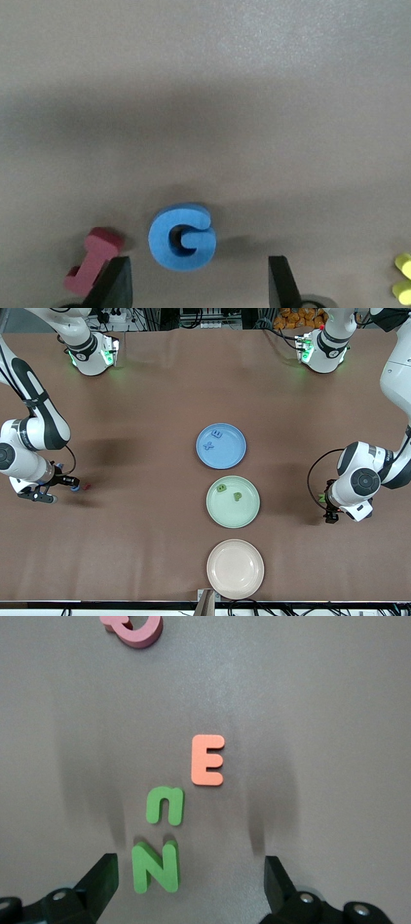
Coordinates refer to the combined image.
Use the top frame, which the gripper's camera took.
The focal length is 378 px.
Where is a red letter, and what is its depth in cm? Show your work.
Location: (92, 261)
Endpoints: (78, 295), (110, 230)
Size in the image = sqrt((110 - 78)^2 + (295 - 230)^2) = 72 px
Actual size: about 3.4 cm
Depth = focal length * actual size / size in the image = 378 * 3.4 / 72 = 17.9 cm
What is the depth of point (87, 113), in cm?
17.1
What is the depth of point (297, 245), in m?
0.18
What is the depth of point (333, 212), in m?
0.18
